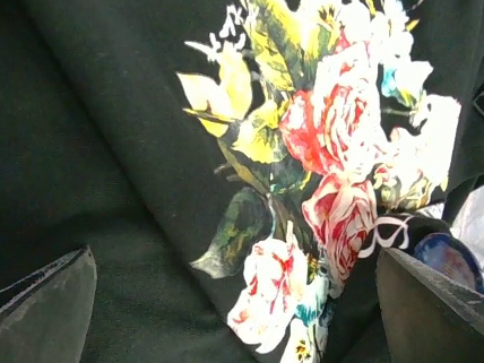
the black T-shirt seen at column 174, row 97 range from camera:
16.5 centimetres
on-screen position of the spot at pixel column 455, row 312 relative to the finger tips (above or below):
below
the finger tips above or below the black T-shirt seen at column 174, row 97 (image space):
below
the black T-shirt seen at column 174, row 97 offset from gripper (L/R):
2.0 centimetres left
